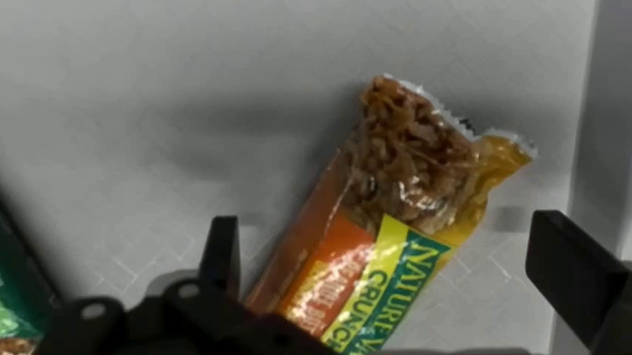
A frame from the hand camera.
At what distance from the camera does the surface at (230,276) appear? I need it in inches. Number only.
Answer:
5.2
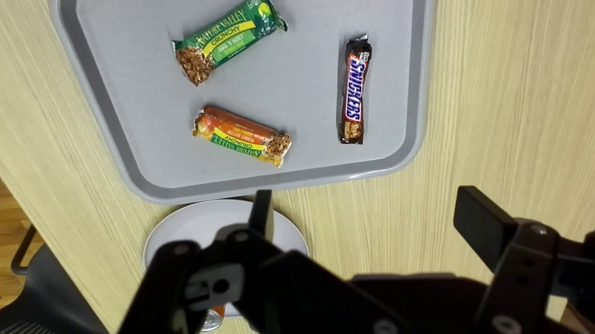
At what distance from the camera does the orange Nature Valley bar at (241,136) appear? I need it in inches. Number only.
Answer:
16.9
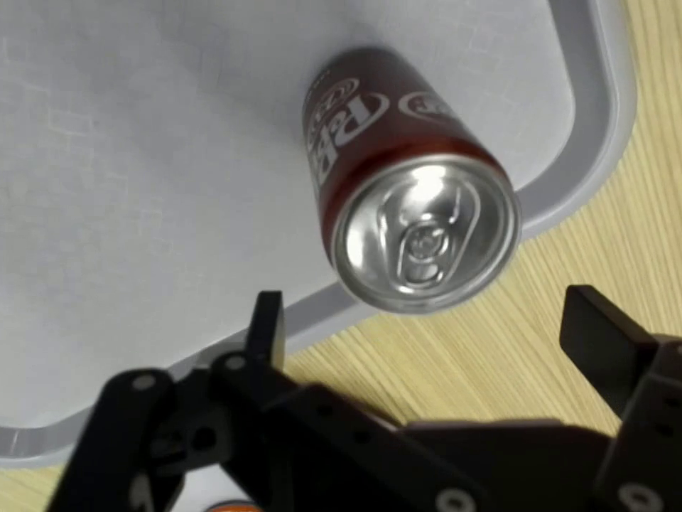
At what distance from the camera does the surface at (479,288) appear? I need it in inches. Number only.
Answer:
6.1
